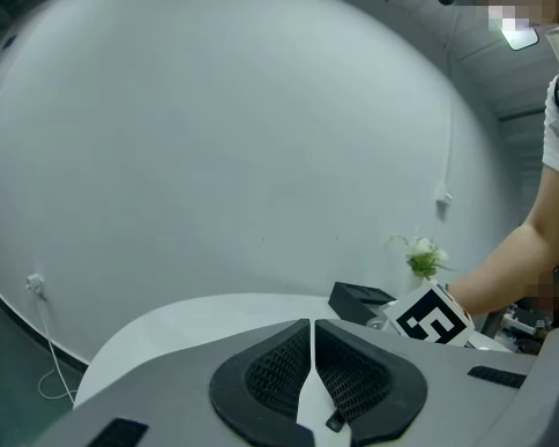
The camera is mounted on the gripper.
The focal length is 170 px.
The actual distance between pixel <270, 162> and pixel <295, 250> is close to 11.3 in.
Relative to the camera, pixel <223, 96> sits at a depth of 19.5 in.
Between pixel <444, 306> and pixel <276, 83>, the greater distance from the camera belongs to pixel <276, 83>.
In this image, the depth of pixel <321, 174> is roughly 21.9 in.
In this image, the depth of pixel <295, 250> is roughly 22.0 in.
